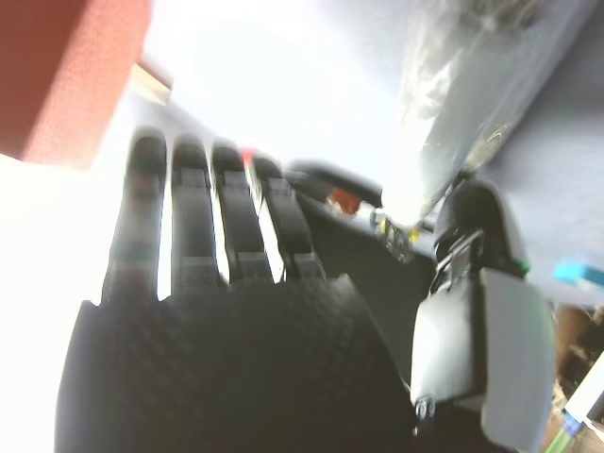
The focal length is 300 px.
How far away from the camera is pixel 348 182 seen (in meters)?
0.35

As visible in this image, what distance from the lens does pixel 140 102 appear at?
0.35 m

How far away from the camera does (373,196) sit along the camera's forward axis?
364mm

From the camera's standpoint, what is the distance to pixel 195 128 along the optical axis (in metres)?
0.42

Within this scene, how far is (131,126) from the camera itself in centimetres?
37.5

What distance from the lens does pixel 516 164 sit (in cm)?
17.7
